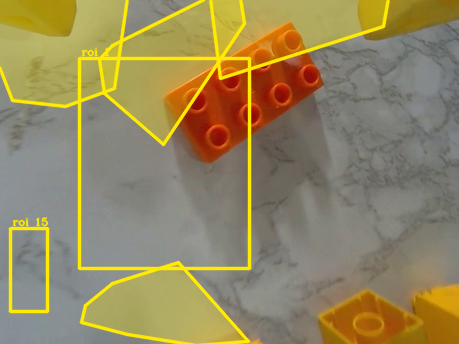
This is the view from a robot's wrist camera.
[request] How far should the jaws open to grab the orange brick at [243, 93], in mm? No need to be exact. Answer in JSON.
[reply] {"result_mm": 30}
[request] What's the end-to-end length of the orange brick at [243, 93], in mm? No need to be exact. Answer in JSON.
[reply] {"result_mm": 63}
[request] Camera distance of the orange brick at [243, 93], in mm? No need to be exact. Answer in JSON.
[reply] {"result_mm": 128}
